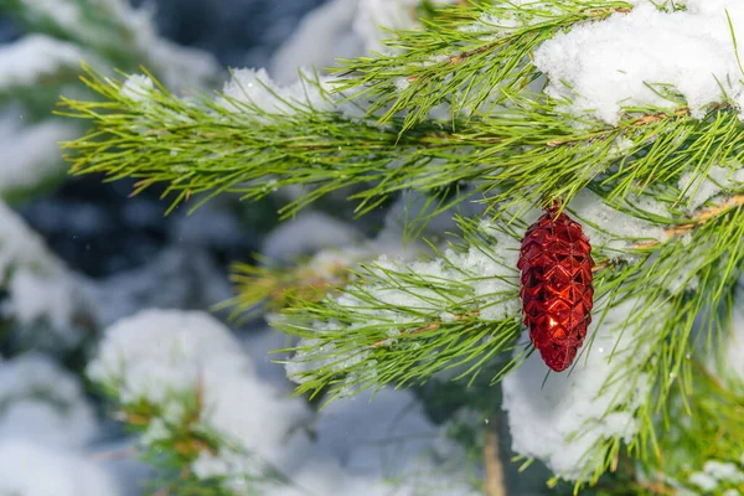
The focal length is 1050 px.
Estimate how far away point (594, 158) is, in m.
0.574
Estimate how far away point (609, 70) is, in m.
0.572
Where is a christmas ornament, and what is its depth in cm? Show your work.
Location: (556, 287)
Edge pixels: (553, 203), (559, 371)
Apparent size = √((559 − 553)² + (371 − 203)²) = 168 px
Real size ≈ 9.3 cm
Distance from the camera = focal length × real size ÷ apparent size = 1050 × 9.3 ÷ 168 = 58.1 cm
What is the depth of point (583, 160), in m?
0.576
